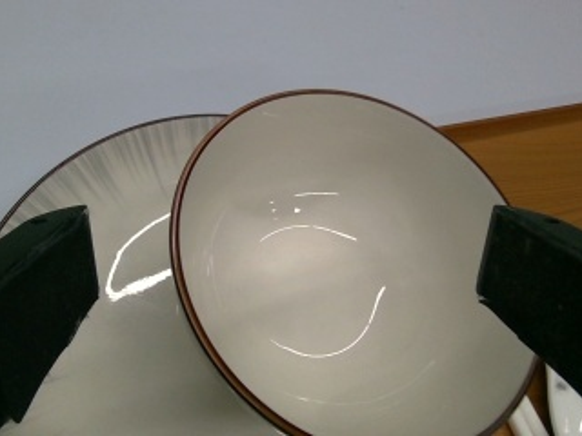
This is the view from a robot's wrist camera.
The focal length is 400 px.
The distance between the lens and the spot at pixel [226, 19] is 0.26 meters.
Comparing how far the spot at pixel [401, 148] and the spot at pixel [104, 120] are from the camera, the nearer is the spot at pixel [401, 148].
Looking at the spot at pixel [59, 113] and the spot at pixel [266, 157], the one further back is the spot at pixel [59, 113].
The spot at pixel [97, 407] appears at a camera distance of 0.14 meters.
The scene depth at the spot at pixel [93, 89] is 0.21 meters.
The Euclidean distance from the spot at pixel [226, 19] to the spot at pixel [59, 113] measures 0.12 meters.
The distance separating the spot at pixel [93, 89] and the spot at pixel [104, 120] is roughly 0.02 meters.
